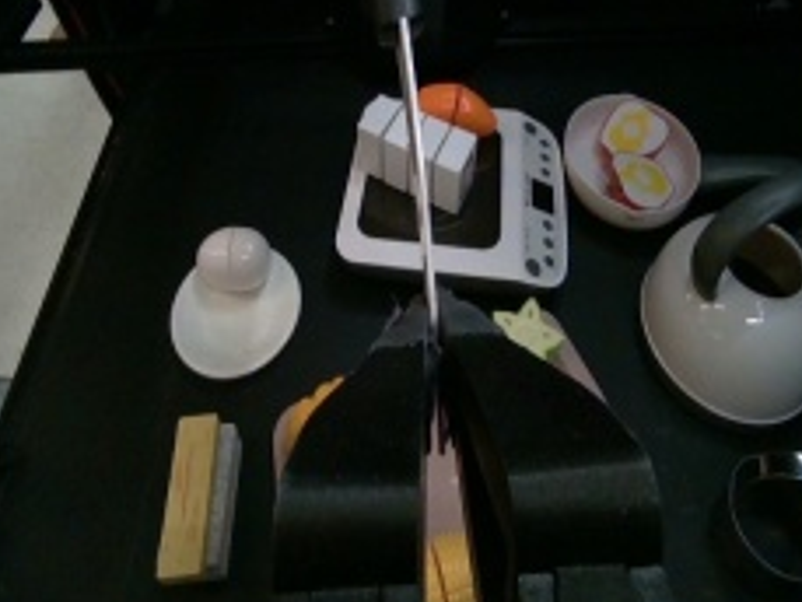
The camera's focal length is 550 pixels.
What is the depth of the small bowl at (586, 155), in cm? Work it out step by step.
Physical size ~ 12.8 cm
Edges: (565, 162), (698, 162)
Apparent size = 698 - 565 = 133 px
Depth = focal length * physical size / apparent size = 550 * 12.8 / 133 = 52.9 cm
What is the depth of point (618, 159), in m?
0.544
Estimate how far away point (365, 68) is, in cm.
65.0
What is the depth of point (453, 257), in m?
0.461
